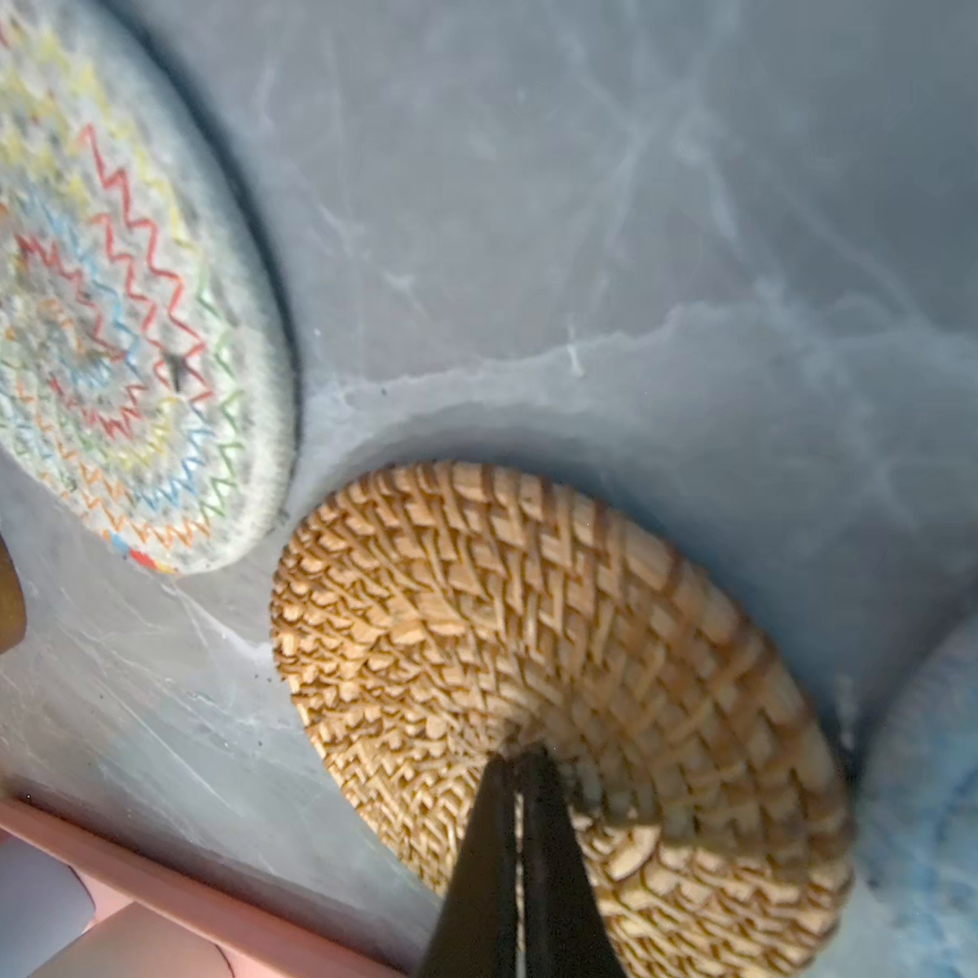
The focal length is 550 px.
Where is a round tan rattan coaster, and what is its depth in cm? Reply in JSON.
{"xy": [491, 619], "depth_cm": 8.5}
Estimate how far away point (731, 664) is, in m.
0.070
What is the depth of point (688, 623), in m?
0.070
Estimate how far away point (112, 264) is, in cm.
9.2
